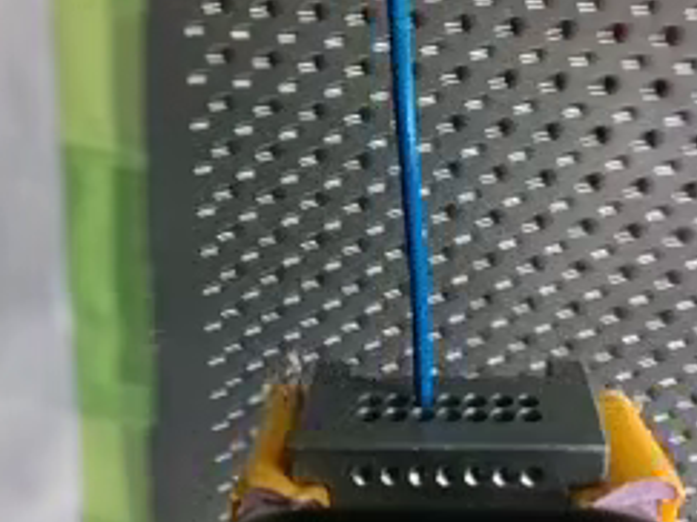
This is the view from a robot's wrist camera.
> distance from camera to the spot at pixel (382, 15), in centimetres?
Estimated at 34.9 centimetres.
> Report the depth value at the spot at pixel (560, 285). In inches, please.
Roughly 14.9 inches.
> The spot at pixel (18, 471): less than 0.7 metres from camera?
Yes.
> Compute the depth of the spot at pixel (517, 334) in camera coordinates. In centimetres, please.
It's roughly 39.3 centimetres from the lens.
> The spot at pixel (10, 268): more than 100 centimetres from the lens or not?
No.
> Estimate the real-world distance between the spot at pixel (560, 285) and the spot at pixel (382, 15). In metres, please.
roughly 0.138 metres
